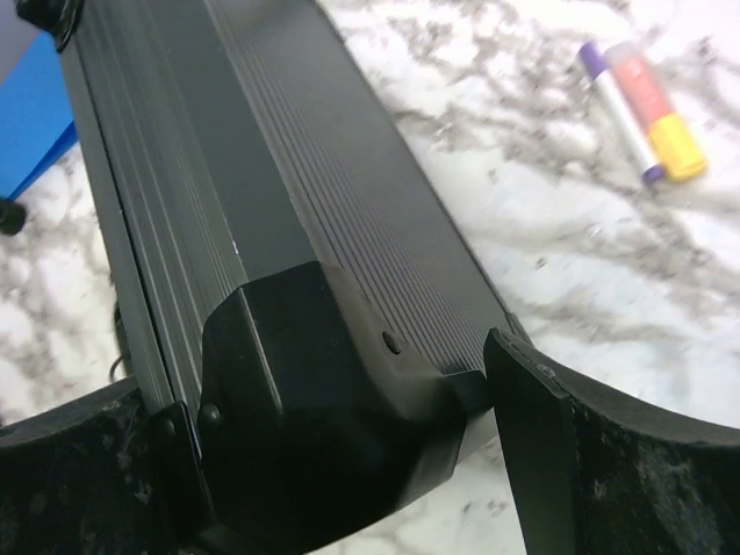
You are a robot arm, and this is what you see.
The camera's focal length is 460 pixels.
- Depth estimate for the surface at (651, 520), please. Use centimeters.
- 6.0 cm.
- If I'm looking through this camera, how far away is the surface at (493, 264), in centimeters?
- 34.0 cm.
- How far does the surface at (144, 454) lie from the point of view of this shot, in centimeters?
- 9.2 cm.
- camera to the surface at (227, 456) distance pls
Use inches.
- 3.5 in.
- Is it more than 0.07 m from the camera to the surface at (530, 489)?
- Yes.
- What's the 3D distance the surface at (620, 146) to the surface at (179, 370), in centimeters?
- 34.4 cm.
